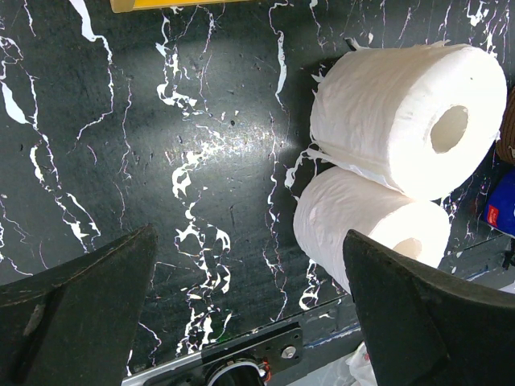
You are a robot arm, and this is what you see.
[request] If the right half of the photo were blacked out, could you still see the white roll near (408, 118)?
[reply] no
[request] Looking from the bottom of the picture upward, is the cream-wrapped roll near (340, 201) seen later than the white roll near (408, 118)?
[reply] no
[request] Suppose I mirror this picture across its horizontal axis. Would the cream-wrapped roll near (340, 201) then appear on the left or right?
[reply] right
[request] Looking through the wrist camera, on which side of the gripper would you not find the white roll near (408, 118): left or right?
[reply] left
